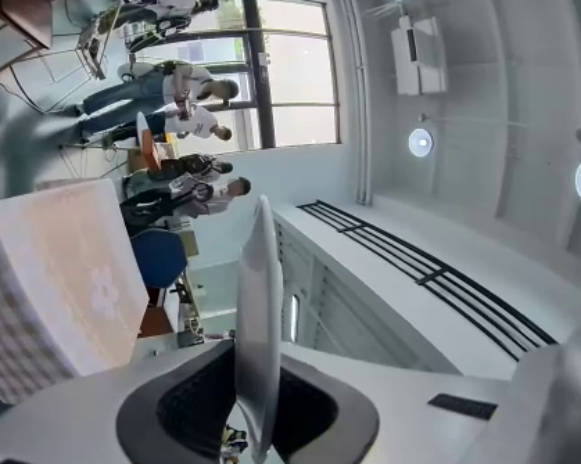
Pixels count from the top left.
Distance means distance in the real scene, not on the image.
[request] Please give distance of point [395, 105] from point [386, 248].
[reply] 3.68 meters.
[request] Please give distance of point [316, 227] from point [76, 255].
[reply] 2.88 meters.
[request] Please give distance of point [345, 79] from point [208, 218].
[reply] 4.05 meters.
